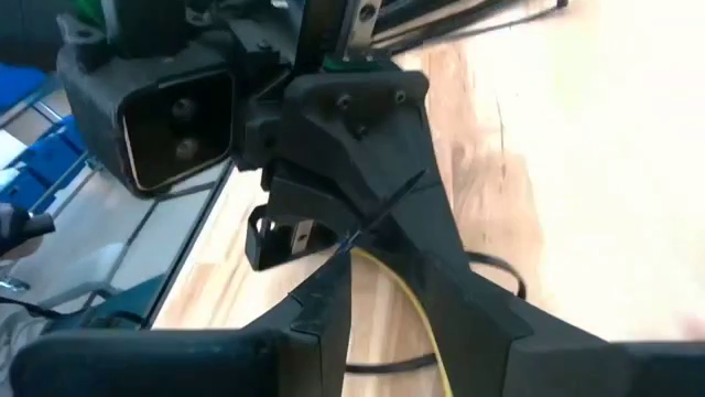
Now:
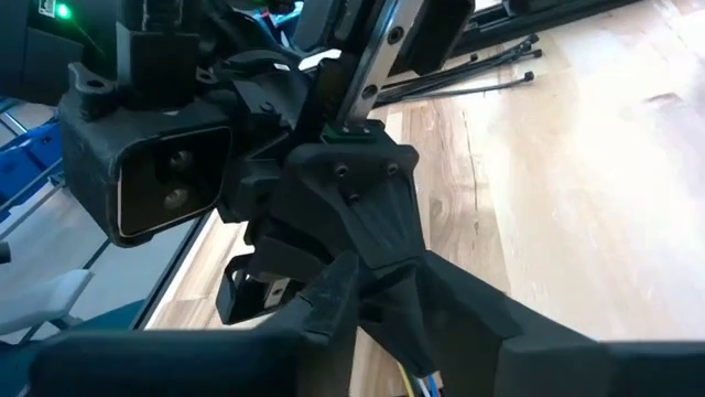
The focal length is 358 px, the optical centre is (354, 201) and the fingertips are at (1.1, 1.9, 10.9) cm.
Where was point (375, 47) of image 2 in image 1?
out of view
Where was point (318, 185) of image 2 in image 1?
[322, 119]
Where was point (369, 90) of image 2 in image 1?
[368, 12]
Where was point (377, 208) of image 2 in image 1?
[387, 141]
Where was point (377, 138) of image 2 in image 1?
[381, 66]
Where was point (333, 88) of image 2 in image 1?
[327, 9]
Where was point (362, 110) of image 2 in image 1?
[362, 35]
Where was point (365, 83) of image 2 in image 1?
[361, 3]
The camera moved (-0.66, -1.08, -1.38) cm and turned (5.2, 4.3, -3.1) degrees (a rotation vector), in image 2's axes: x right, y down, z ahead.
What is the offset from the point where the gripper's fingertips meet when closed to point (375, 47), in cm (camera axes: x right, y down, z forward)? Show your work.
Match in image 1: out of view, so can't triangulate
Depth ≈ 11.7 cm
Right of the camera = (x − centre x) × depth / focal length = (375 − 354) × 11.7 / 358 = 0.7 cm
Down from the camera = (y − centre y) × depth / focal length = (47 − 201) × 11.7 / 358 = -5.0 cm
Offset = (right, down, depth) − fingertips = (0.7, -5.0, 11.7) − (1.1, 1.9, 10.9) = (-0.4, -6.9, 0.8) cm
Between the fingers? no
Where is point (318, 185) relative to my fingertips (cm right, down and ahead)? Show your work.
Match in image 1: (322, 119)
Lens distortion: small
Corrected for the turn = (322, 119) rotated by (-5.2, -4.3, 3.1) degrees = (299, 150)
Disparity in y = 150 − 185 = -35 px
Pixels from centre = 150 − 201 = -51 px
Depth = (focal length × move down − pixels from centre × move ahead) / disparity = (358 × (-1.08) − (-51) × (-1.38)) / (-35) = (-386.64 − 70.38) / (-35) = -457.02 / (-35) = 13.1 cm
Right of the camera = (x − centre x) × depth / focal length = (318 − 354) × 13.1 / 358 = -1.3 cm
Down from the camera = (y − centre y) × depth / focal length = (185 − 201) × 13.1 / 358 = -0.6 cm
Offset = (right, down, depth) − fingertips = (-1.3, -0.6, 13.1) − (1.1, 1.9, 10.9) = (-2.4, -2.5, 2.2) cm
Between the fingers? no
